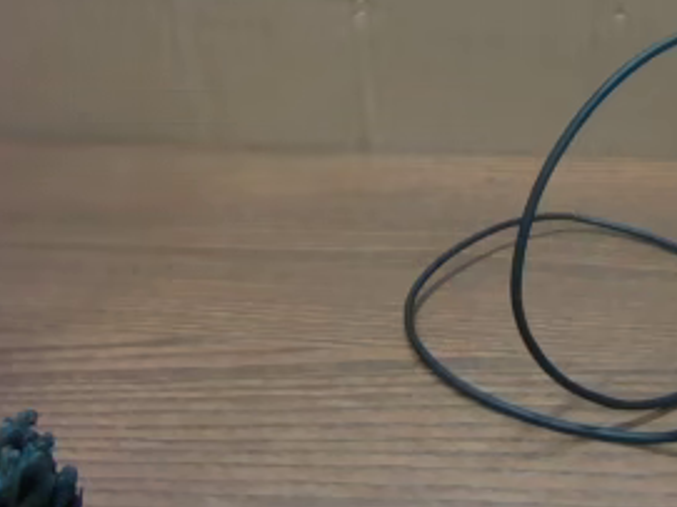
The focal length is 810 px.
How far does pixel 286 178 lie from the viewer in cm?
61.5

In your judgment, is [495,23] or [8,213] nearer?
[495,23]

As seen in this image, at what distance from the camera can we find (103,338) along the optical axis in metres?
0.463

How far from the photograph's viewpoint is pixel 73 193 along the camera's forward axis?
0.632m

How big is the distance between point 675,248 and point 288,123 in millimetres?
325

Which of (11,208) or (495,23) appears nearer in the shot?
(495,23)

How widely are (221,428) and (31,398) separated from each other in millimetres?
101

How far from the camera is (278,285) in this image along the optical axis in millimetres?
486

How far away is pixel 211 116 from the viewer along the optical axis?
0.676 metres

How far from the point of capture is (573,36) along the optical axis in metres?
0.553

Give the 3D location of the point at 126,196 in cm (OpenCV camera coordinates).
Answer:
(-14.9, -4.3, 61.7)

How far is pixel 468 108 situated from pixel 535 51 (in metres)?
0.069

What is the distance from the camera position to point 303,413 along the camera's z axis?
38.8 cm

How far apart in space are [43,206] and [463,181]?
0.299 m

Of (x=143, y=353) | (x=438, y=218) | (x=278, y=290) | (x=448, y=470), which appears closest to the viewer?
(x=448, y=470)

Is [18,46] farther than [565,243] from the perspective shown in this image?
Yes

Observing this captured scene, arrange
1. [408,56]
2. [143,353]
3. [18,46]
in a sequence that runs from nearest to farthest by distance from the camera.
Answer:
[143,353] < [408,56] < [18,46]

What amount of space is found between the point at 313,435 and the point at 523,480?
9.6 cm

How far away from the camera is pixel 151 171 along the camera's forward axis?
65.5cm

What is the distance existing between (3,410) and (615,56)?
43.2 cm

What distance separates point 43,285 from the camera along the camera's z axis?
51.9cm

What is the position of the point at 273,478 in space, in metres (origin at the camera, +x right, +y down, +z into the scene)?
(-0.025, 0.093, 0.357)

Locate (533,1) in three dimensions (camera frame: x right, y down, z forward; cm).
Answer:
(13.7, -17.9, 54.9)
